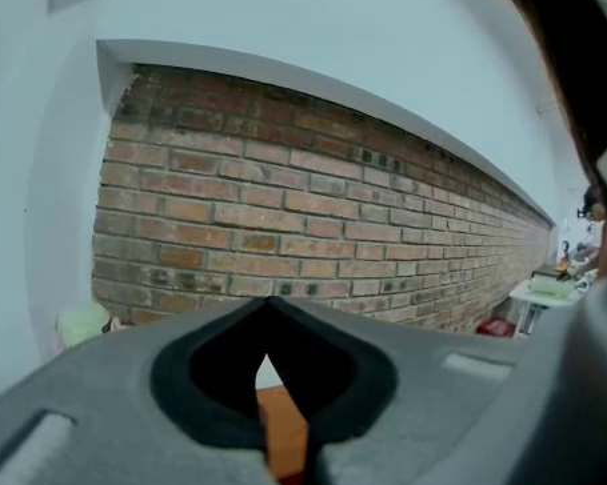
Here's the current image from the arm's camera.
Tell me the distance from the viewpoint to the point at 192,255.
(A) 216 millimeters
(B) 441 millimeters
(B) 441 millimeters
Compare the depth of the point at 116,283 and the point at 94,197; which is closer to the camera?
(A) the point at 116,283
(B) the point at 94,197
(B) the point at 94,197
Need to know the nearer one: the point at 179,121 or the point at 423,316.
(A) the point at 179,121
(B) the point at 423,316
(A) the point at 179,121
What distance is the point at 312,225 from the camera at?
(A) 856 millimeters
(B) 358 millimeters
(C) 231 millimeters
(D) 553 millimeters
(D) 553 millimeters
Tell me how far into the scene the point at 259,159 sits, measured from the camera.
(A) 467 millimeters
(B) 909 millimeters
(A) 467 millimeters
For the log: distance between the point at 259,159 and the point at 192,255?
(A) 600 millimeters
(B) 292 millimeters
(B) 292 millimeters
